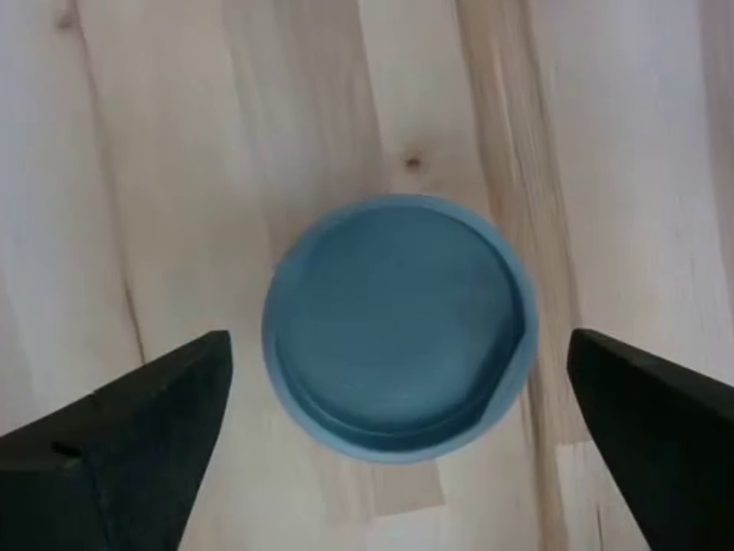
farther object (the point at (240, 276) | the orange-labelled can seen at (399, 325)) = the point at (240, 276)
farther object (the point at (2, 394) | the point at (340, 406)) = the point at (2, 394)
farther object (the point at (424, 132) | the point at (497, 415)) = the point at (424, 132)
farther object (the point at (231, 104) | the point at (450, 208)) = the point at (231, 104)
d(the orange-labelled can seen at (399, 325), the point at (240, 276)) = 7.5cm
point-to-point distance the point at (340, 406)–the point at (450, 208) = 5.3cm
